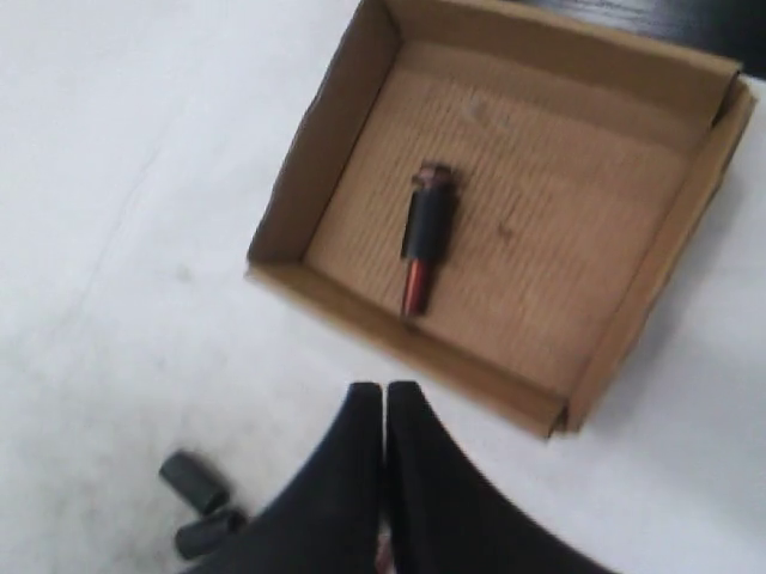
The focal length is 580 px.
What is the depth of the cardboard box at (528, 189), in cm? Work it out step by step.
Real span ≈ 16.8 cm
Edges: (325, 80), (671, 267)
Span in the image = sqrt((671 - 325)^2 + (267 - 80)^2) = 393 px
Distance = focal length * real span / span in the image = 580 * 16.8 / 393 = 24.8 cm
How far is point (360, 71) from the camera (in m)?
0.28
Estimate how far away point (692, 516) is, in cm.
23.4
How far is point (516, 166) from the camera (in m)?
0.27
